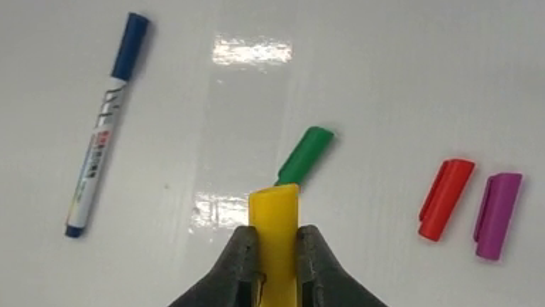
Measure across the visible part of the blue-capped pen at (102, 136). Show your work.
Actual size ≈ 13.8 cm
Endpoints: (72, 236), (140, 16)
Apparent size = sqrt((140 - 72)^2 + (236 - 16)^2) = 230 px
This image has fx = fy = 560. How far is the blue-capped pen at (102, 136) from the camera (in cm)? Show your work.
Depth = focal length * actual size / apparent size = 560 * 13.8 / 230 = 33.6 cm
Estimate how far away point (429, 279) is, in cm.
27.2
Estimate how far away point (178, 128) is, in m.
0.326
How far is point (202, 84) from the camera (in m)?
0.324
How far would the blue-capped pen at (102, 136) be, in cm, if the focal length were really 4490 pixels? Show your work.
Depth = focal length * actual size / apparent size = 4490 * 13.8 / 230 = 269.4 cm
